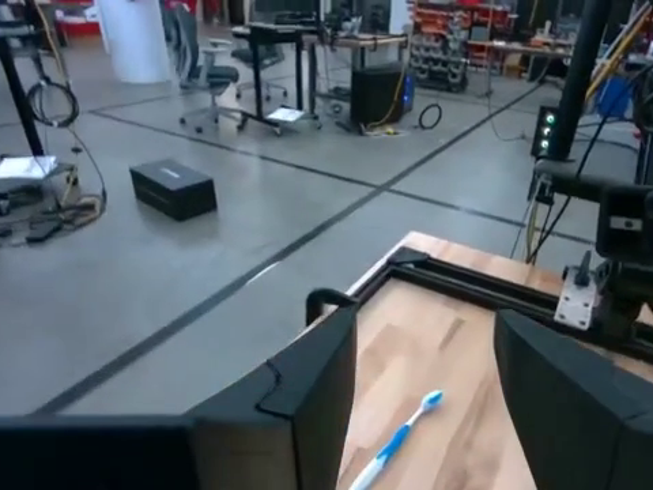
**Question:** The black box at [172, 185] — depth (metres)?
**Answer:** around 2.64 metres

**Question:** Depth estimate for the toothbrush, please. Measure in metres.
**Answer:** around 0.54 metres

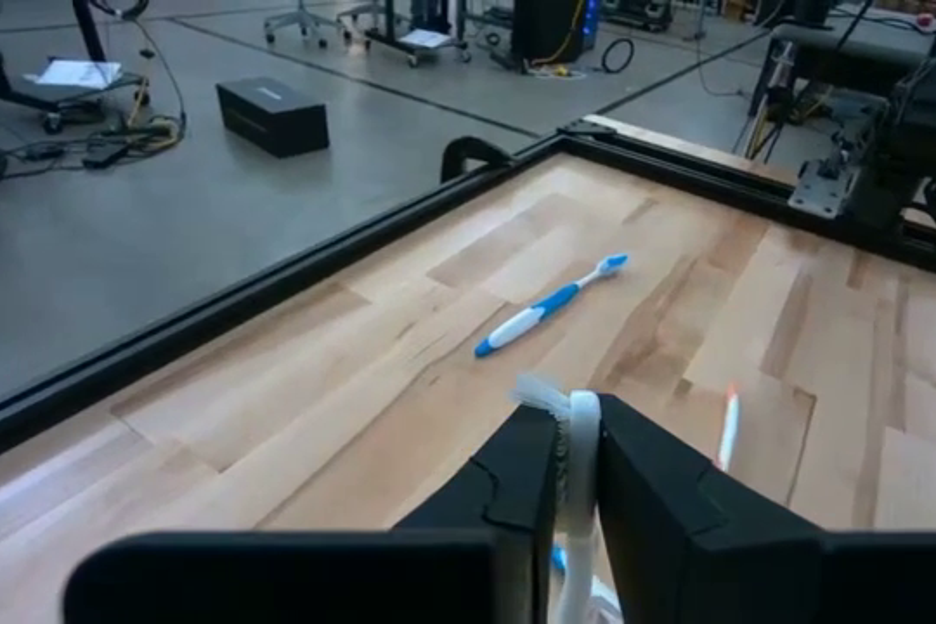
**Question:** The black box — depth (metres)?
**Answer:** around 2.44 metres

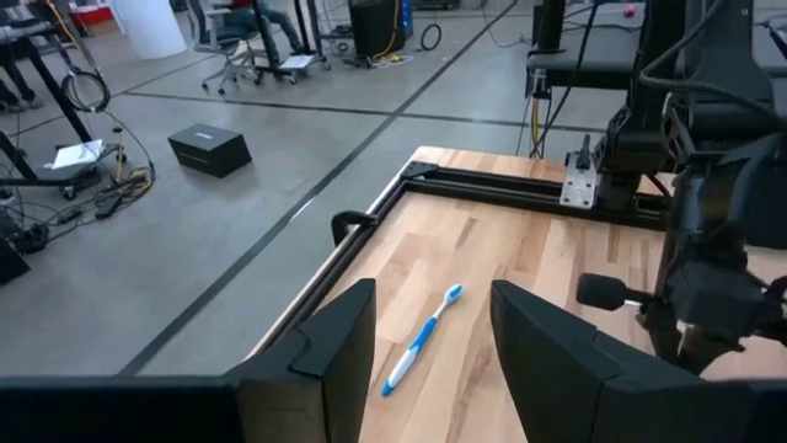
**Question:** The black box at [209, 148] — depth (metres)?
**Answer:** around 2.60 metres

